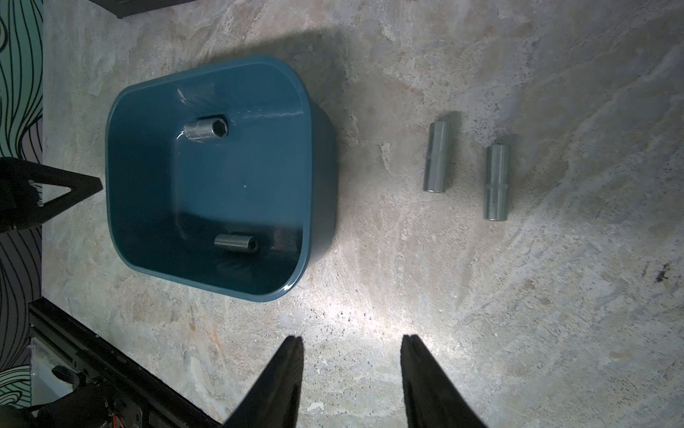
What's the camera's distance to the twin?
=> 15.9cm
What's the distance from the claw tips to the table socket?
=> 12.9cm
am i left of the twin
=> yes
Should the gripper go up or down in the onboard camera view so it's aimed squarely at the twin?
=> up
